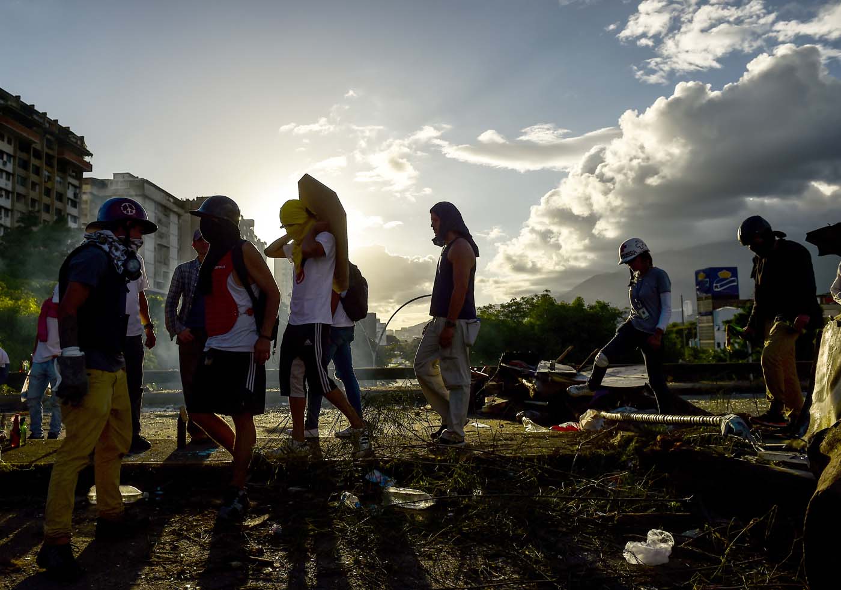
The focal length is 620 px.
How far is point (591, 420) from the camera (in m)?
6.33
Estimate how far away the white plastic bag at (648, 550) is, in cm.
297.1
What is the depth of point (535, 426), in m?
6.87
